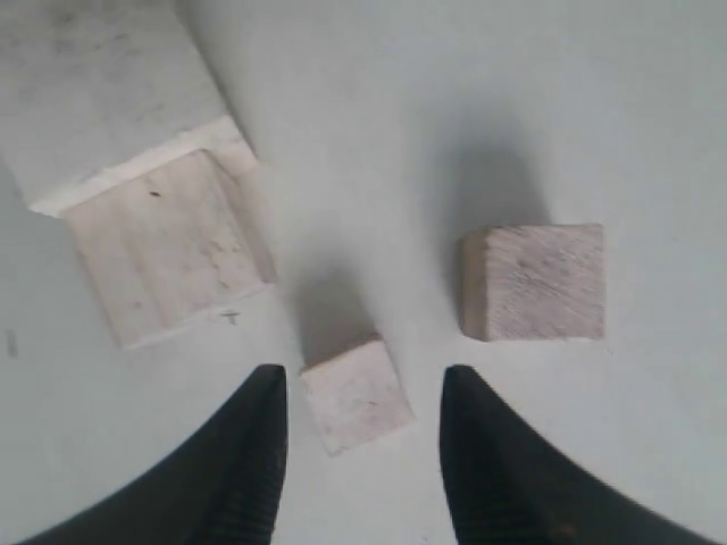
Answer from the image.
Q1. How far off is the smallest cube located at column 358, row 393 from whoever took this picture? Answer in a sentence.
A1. The distance between the lens and the smallest cube located at column 358, row 393 is 23.6 centimeters.

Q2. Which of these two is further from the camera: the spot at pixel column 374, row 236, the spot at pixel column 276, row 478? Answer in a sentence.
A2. Of the spot at pixel column 374, row 236 and the spot at pixel column 276, row 478, the camera is farther from the spot at pixel column 374, row 236.

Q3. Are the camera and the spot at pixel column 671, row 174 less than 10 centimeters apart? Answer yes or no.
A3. no

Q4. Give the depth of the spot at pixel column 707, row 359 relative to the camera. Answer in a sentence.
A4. The range from the camera to the spot at pixel column 707, row 359 is 28.0 centimeters.

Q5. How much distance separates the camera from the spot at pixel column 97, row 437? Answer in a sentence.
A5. Relative to the camera, the spot at pixel column 97, row 437 sits at a depth of 27.0 centimeters.

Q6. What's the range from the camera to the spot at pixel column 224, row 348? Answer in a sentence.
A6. The depth of the spot at pixel column 224, row 348 is 27.6 centimeters.

